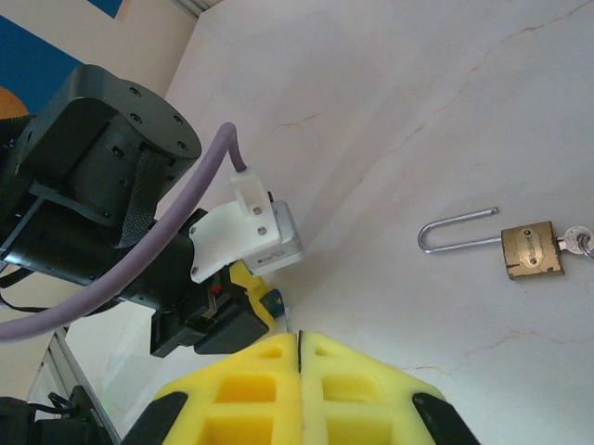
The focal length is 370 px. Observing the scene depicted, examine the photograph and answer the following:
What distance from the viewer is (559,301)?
19.3 cm

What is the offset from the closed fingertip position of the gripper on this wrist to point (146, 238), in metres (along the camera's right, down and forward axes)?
(-0.058, -0.027, 0.045)

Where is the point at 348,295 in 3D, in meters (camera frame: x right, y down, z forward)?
(0.042, 0.057, 0.284)

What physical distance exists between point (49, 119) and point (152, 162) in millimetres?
50

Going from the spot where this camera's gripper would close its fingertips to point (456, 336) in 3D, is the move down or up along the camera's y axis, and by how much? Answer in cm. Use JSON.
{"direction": "down", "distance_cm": 3.6}

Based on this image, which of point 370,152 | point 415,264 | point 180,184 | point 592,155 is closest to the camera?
point 592,155

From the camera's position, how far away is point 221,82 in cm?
57.6

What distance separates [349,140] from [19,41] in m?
0.623

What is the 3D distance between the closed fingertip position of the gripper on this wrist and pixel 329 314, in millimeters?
202

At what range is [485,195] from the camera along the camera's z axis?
238 millimetres

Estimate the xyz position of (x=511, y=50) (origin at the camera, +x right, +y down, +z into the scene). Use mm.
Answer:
(156, -124, 259)

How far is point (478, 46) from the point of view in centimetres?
27.9

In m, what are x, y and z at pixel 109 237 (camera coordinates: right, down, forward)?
(-0.107, 0.009, 0.211)

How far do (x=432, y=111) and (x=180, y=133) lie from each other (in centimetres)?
19.6

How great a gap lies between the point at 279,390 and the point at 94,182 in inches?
6.37

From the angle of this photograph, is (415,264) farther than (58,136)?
Yes

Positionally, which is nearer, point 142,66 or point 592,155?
point 592,155

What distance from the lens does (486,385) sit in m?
0.202

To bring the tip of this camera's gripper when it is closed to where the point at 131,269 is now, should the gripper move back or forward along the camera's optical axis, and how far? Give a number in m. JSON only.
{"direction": "forward", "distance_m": 0.041}

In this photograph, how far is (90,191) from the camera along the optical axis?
18.5 cm

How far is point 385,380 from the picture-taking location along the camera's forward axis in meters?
0.068

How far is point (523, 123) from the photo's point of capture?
0.775ft

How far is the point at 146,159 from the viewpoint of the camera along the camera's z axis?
0.581 feet

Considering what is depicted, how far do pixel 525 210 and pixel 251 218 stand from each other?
0.170m

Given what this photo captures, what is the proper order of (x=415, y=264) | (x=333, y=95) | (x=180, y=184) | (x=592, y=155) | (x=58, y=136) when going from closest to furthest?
(x=58, y=136), (x=592, y=155), (x=415, y=264), (x=333, y=95), (x=180, y=184)

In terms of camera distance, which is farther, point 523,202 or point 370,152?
point 370,152

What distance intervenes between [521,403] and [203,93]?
1.936 ft
